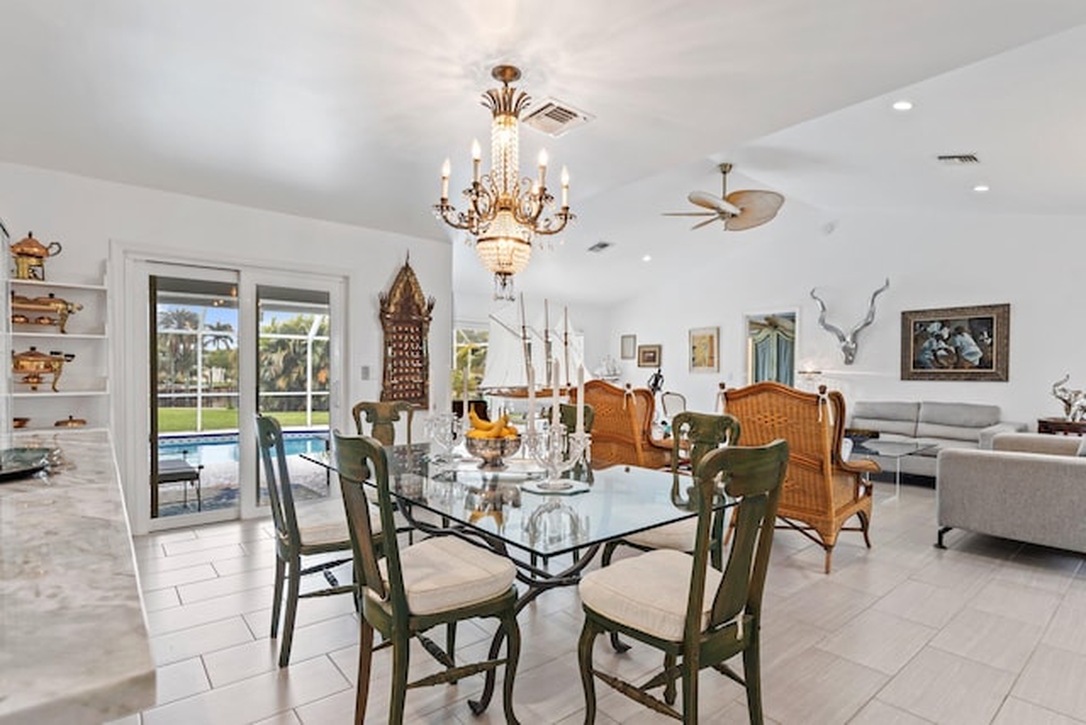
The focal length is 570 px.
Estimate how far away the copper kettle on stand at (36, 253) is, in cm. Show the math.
Opposite edges: (10, 251), (62, 251)
Actual span ~ 29.4 cm
Span in pixels = 62 - 10 = 52 px
Depth = focal length * actual span / span in pixels = 570 * 29.4 / 52 = 322.3 cm
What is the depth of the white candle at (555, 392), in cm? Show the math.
Opposite edges: (556, 358), (555, 426)
Actual span ~ 25.4 cm
Span in pixels = sqrt((556 - 555)**2 + (426 - 358)**2) = 68 px
Depth = focal length * actual span / span in pixels = 570 * 25.4 / 68 = 212.9 cm
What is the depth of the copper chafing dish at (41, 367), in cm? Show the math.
Opposite edges: (11, 358), (75, 358)
Actual span ~ 35.5 cm
Span in pixels = 75 - 11 = 64 px
Depth = focal length * actual span / span in pixels = 570 * 35.5 / 64 = 316.2 cm
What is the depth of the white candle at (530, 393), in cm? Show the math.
Opposite edges: (530, 361), (531, 434)
Actual span ~ 28.3 cm
Span in pixels = sqrt((531 - 530)**2 + (434 - 361)**2) = 73 px
Depth = focal length * actual span / span in pixels = 570 * 28.3 / 73 = 221.0 cm
